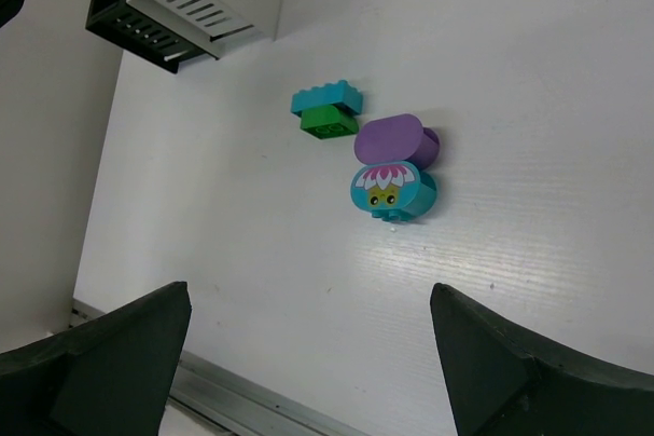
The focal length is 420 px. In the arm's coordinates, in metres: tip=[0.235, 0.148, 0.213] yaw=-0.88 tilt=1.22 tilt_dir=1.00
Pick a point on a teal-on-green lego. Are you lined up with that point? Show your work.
Teal-on-green lego: pixel (341, 95)
Going straight down, the gripper lands at: (495, 317)
Error right in the image ≈ -0.105 m
Error up in the image ≈ 0.196 m
Image right, in the arm's axes = (cos(yaw), sin(yaw)) = (cos(-0.88), sin(-0.88)) = (0.637, -0.771)
Image up, in the arm's axes = (-sin(yaw), cos(yaw)) = (0.771, 0.637)
Move = error right × image right + error up × image up = -0.105 × (0.637, -0.771) + 0.196 × (0.771, 0.637) = (0.084, 0.206) m
Target = tip + move = (0.235, 0.148) + (0.084, 0.206) = (0.319, 0.354) m
Length of the move = √(0.084² + 0.206²) = 0.222 m
Lined up (within 0.02 m)? 0.222 ≥ 0.02, so no
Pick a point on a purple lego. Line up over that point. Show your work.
Purple lego: pixel (398, 138)
Going straight down, the gripper lands at: (495, 317)
Error right in the image ≈ -0.051 m
Error up in the image ≈ 0.138 m
Image right, in the arm's axes = (cos(yaw), sin(yaw)) = (cos(-0.88), sin(-0.88)) = (0.637, -0.771)
Image up, in the arm's axes = (-sin(yaw), cos(yaw)) = (0.771, 0.637)
Move = error right × image right + error up × image up = -0.051 × (0.637, -0.771) + 0.138 × (0.771, 0.637) = (0.074, 0.127) m
Target = tip + move = (0.235, 0.148) + (0.074, 0.127) = (0.309, 0.275) m
Length of the move = √(0.074² + 0.127²) = 0.147 m
Lined up before moving (within 0.02 m)? 0.147 ≥ 0.02, so no
